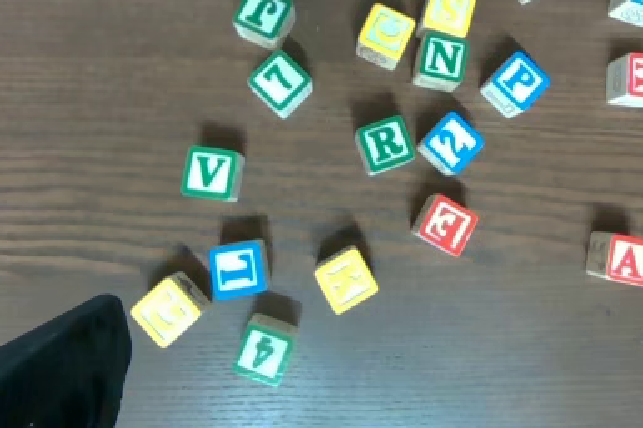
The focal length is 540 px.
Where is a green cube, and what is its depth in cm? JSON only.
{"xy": [385, 144], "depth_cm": 34.3}
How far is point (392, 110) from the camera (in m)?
0.377
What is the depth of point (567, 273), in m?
0.375
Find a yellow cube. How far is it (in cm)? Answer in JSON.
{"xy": [343, 277], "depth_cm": 33.0}
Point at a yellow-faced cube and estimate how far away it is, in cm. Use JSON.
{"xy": [452, 4], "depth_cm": 35.9}
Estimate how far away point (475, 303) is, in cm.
36.6
